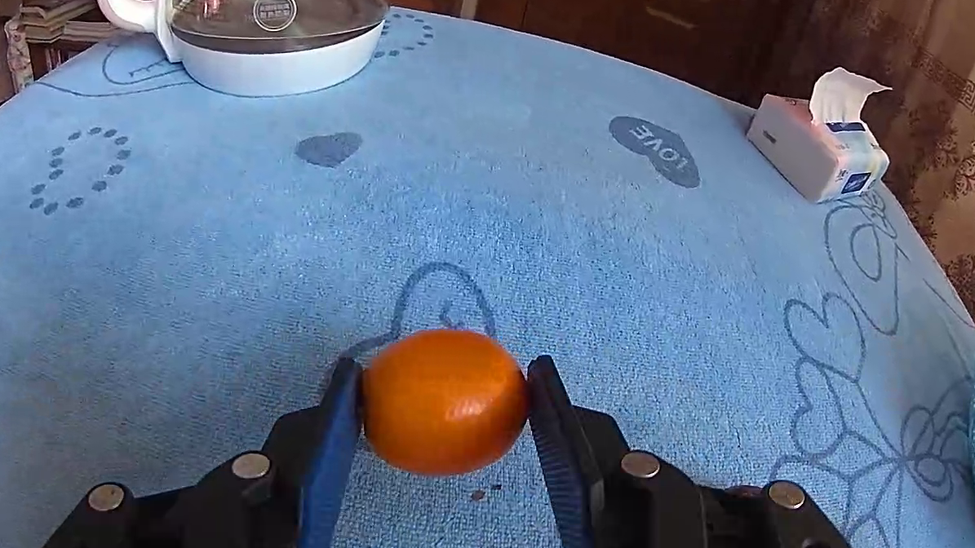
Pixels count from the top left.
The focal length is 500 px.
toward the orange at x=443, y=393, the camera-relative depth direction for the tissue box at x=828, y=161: closer
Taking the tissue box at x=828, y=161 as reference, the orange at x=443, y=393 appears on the left side in the photo.
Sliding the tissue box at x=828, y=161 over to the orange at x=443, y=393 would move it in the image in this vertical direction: down.
